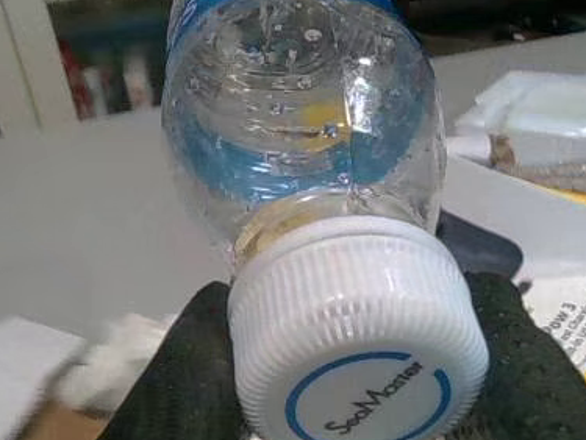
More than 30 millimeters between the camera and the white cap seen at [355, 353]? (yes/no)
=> Yes
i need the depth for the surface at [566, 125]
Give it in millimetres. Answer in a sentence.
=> It's about 440 millimeters away.
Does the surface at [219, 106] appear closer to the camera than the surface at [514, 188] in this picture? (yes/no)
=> Yes
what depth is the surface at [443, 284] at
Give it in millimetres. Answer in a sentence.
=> I'd say 70 millimeters.
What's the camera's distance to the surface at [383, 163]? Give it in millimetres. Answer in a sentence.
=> It's about 100 millimeters away.
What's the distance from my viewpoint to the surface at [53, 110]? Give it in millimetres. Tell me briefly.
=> Around 1063 millimeters.
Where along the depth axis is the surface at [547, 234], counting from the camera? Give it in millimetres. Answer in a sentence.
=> The camera is 276 millimeters from the surface at [547, 234].
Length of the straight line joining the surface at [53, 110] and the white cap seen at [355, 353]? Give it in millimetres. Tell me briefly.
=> Around 1092 millimeters.
